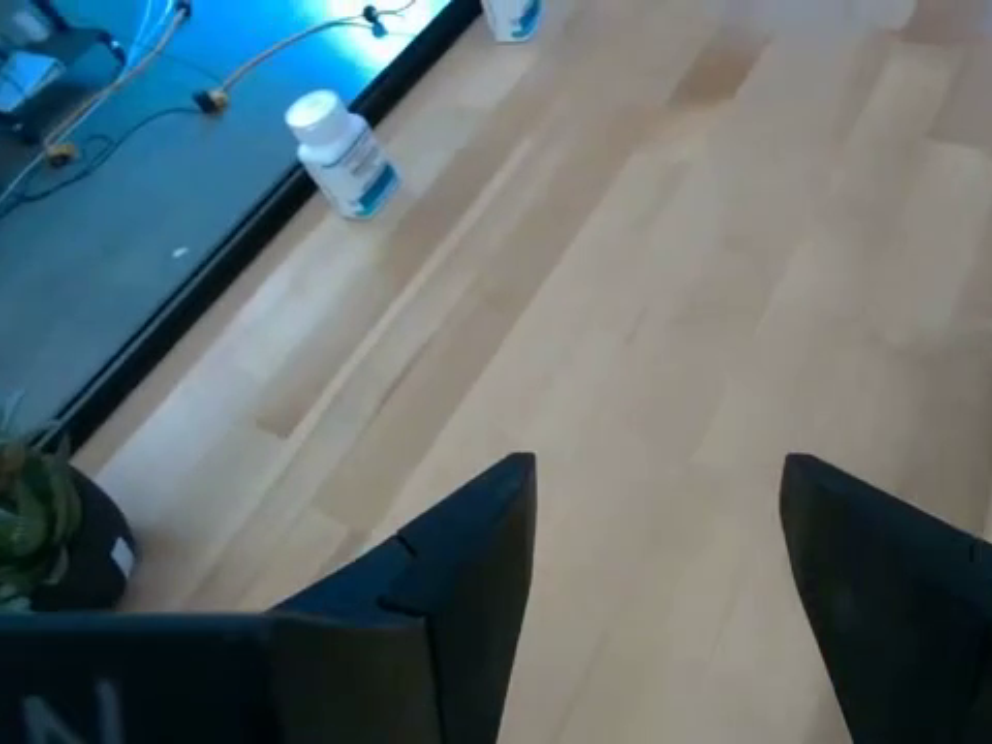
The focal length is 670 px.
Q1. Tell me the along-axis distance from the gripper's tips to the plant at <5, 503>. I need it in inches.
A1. 7.0 inches

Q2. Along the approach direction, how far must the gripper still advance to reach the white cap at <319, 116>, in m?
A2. 0.391 metres

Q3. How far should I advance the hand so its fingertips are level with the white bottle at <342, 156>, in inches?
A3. 15.7 inches

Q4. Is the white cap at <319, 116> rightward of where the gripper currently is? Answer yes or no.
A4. No

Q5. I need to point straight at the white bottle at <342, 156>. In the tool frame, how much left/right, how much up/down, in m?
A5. Left 0.189 metres, up 0.043 metres

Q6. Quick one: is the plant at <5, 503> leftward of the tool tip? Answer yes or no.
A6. Yes

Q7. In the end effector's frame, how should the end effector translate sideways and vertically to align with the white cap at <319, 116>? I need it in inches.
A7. Left 7.8 inches, up 2.7 inches

